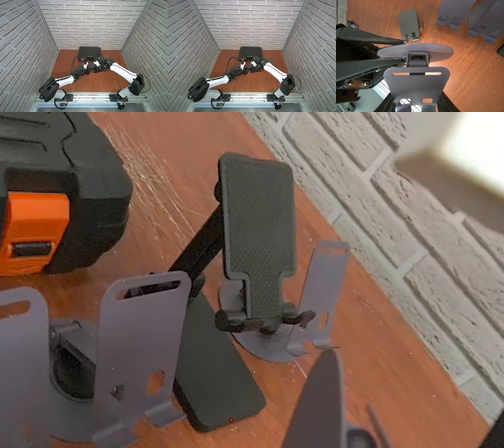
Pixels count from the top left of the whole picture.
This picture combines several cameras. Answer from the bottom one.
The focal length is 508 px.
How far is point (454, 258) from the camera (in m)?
0.62
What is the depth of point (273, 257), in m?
0.31
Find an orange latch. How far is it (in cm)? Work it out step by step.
Location: (33, 232)
Edges: (5, 229), (60, 243)
Size in the image = sqrt((60 - 5)^2 + (243 - 229)^2) = 57 px
Actual size: about 3.3 cm
Distance from the camera = focal length * actual size / size in the image = 508 * 3.3 / 57 = 29.4 cm
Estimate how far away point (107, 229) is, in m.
0.31
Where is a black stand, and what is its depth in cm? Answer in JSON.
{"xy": [245, 242], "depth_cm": 29.8}
